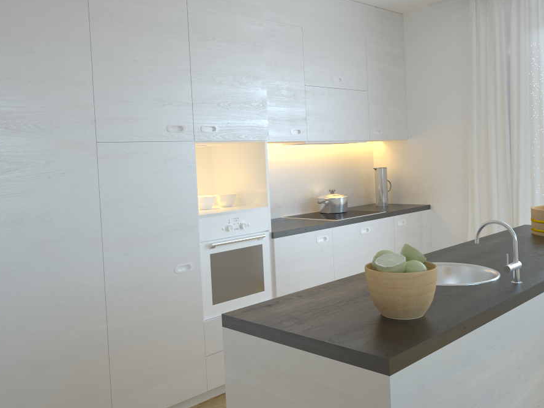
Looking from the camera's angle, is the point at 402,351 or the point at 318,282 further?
the point at 318,282

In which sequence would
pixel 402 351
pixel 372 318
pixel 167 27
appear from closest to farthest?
1. pixel 402 351
2. pixel 372 318
3. pixel 167 27

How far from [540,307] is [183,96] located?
203cm

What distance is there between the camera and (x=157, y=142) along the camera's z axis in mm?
2898

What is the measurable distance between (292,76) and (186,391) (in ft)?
7.38

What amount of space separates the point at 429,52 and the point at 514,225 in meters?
1.66

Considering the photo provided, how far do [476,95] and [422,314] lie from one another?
11.2 ft

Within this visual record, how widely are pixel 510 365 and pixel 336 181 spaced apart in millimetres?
3273

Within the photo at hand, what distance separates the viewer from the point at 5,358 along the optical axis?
2.38 m

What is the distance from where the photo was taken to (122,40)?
108 inches

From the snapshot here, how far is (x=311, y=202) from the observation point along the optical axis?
15.4 ft

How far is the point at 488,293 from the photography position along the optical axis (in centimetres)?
180

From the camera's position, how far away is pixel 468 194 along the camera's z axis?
4.68 metres

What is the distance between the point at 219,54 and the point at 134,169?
35.6 inches

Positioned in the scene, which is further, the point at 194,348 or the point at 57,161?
the point at 194,348

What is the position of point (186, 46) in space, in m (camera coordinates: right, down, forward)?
(-0.48, -0.89, 3.01)

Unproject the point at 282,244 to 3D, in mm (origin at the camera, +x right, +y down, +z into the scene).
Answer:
(68, 266, 3597)

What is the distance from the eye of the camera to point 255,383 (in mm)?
1602

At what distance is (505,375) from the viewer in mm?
1713

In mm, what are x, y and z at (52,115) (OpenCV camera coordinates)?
(-1028, -412, 2490)

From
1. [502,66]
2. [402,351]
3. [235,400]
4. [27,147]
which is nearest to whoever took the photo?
[402,351]

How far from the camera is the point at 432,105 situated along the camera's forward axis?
482cm

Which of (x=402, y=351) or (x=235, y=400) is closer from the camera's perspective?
(x=402, y=351)
